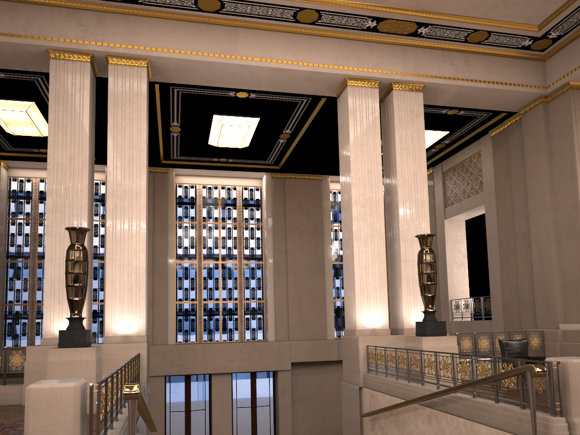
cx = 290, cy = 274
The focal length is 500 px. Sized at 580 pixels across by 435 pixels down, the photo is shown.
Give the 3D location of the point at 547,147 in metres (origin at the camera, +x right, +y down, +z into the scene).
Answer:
(5.93, -2.93, 11.47)

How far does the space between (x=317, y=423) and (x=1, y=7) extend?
13.9 metres

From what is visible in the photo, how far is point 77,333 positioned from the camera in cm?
744

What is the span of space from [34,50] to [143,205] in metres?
3.45

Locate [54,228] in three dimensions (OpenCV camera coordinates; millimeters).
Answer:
(-4194, -824, 8893)

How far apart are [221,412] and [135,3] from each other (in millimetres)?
11312

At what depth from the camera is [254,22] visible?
9.93 m

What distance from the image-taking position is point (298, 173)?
55.9 feet

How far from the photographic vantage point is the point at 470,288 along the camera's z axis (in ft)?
62.2

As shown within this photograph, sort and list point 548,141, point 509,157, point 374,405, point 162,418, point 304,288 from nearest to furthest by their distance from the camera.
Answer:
point 374,405, point 548,141, point 509,157, point 162,418, point 304,288

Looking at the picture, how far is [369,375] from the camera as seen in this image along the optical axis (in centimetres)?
936

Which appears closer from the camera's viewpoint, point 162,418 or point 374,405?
point 374,405

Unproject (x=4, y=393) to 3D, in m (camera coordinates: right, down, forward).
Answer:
(-4.76, 1.99, 8.32)

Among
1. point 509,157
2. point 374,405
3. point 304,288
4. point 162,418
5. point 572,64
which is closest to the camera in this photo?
point 374,405

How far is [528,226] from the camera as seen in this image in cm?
1219

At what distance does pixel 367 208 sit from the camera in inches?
406

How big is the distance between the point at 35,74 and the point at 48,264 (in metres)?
4.37

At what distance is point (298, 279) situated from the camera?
659 inches

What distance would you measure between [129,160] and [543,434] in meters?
7.94

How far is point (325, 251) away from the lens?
17156 millimetres

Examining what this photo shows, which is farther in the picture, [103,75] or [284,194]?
[284,194]

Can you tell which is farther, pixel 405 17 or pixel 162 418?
pixel 162 418

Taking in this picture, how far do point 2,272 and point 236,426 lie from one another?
862cm
